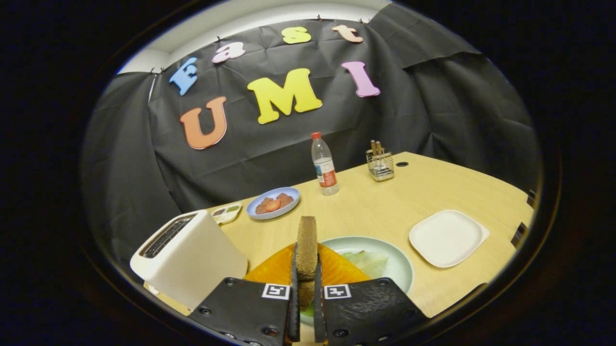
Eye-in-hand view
Could you estimate how far the orange slice seen at (276, 269) is from the camera? Give it in mm. Reply in plain English. 87 millimetres.
How much further away from here is the leafy greens seen at (368, 262) than the pale green plate seen at (402, 269)? Give it in mm. Reply in plain English. My estimate is 36 millimetres.
I'm trying to figure out how much farther back the spot at pixel (265, 108) is than the spot at pixel (375, 166). Any idea? Give it in mm. Reply in plain English. 220 millimetres, approximately.
Would you say the spot at pixel (234, 195) is behind the spot at pixel (430, 226), depth-wise, from the camera's view? Yes.
The spot at pixel (274, 206) — depth? Give it in mm. Reply in plain English. Its depth is about 487 millimetres.
distance from camera to the spot at pixel (274, 134)? Give it in mm. Reply in plain English. It's 767 millimetres away.
Estimate how far from the lens the spot at pixel (292, 121) is. Give it in mm. Reply in plain English. Looks like 767 millimetres.
